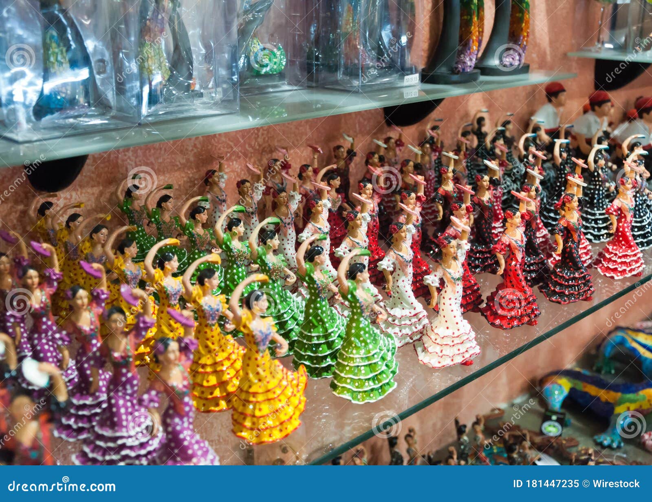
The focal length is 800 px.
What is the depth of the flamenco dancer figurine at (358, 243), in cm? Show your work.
Edge pixels: (363, 197), (373, 296)
Physical span ≈ 7.9 cm
Span in pixels = √((373 − 363)² + (296 − 197)²) = 100 px
Depth = focal length × physical span ÷ span in pixels = 800 × 7.9 ÷ 100 = 63.2 cm
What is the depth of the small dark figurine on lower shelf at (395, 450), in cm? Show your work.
Edge pixels: (394, 436), (396, 465)
Physical span ≈ 2.8 cm
Span in pixels = √((396 − 394)² + (465 − 436)²) = 29 px
Depth = focal length × physical span ÷ span in pixels = 800 × 2.8 ÷ 29 = 77.2 cm
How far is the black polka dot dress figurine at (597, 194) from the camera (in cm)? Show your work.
Edge pixels: (595, 144), (596, 243)
Physical span ≈ 10.1 cm
Span in pixels = √((596 − 595)² + (243 − 144)²) = 99 px
Depth = focal length × physical span ÷ span in pixels = 800 × 10.1 ÷ 99 = 81.6 cm
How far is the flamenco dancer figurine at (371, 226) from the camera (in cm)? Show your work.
Edge pixels: (367, 179), (381, 284)
Physical span ≈ 9.2 cm
Span in pixels = √((381 − 367)² + (284 − 179)²) = 106 px
Depth = focal length × physical span ÷ span in pixels = 800 × 9.2 ÷ 106 = 69.4 cm
